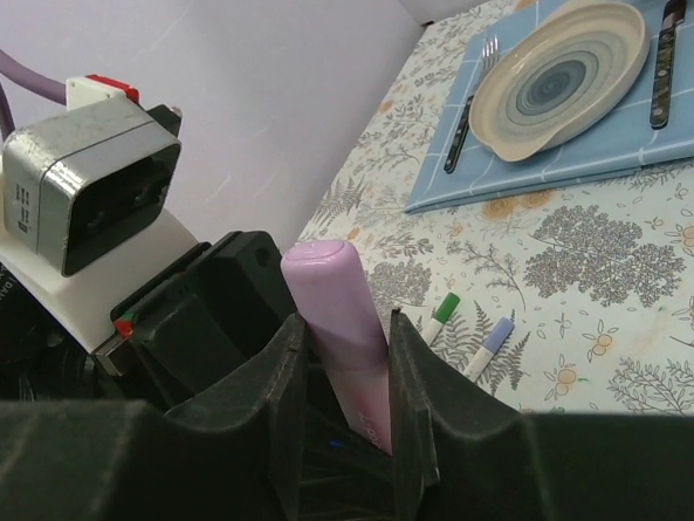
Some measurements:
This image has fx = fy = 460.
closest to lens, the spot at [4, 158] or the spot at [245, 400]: The spot at [245, 400].
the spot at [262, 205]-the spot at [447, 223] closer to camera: The spot at [447, 223].
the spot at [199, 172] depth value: 28.1 inches.
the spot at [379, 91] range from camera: 33.6 inches.
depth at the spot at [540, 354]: 13.8 inches.
